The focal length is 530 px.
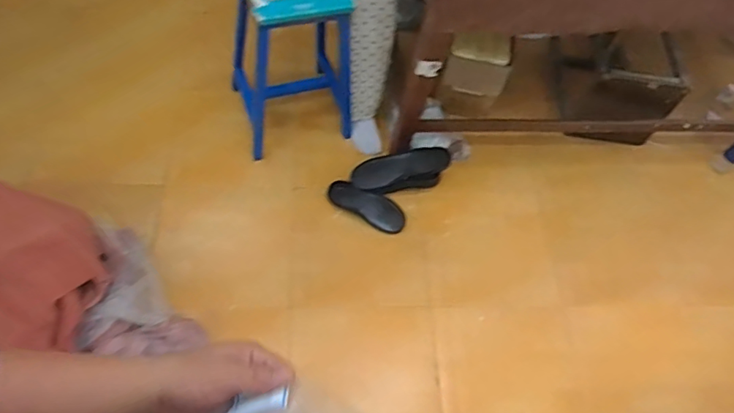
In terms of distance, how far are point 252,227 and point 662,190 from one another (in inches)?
53.57

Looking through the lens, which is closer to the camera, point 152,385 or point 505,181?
point 152,385

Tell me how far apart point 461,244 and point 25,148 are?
1.242 m

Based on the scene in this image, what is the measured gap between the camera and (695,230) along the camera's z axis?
68.08 inches

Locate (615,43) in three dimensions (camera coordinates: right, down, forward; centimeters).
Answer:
(94.8, -62.1, 201.0)

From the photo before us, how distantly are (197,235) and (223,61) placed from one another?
58.2 cm

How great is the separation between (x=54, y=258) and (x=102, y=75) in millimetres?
629

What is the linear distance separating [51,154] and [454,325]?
119.5 cm

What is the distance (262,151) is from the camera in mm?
1615

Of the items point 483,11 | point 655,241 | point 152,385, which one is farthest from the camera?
point 655,241

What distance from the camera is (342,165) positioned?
1656 millimetres

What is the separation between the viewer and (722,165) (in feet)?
6.093

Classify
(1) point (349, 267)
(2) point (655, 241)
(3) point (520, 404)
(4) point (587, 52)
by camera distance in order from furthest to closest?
(4) point (587, 52)
(2) point (655, 241)
(1) point (349, 267)
(3) point (520, 404)

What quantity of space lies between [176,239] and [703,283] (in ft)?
5.247

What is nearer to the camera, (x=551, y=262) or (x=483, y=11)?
(x=483, y=11)

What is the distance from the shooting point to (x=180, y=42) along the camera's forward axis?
1.641 meters

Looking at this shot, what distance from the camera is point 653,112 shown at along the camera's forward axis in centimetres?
167.2

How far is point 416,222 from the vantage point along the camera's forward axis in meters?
1.599

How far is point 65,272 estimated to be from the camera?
112.1cm

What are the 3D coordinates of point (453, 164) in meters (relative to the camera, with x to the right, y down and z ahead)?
(0.277, -0.134, 1.683)

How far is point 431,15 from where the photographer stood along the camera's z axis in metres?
1.225

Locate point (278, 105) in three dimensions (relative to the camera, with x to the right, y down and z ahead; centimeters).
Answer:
(-28.4, -32.4, 169.9)
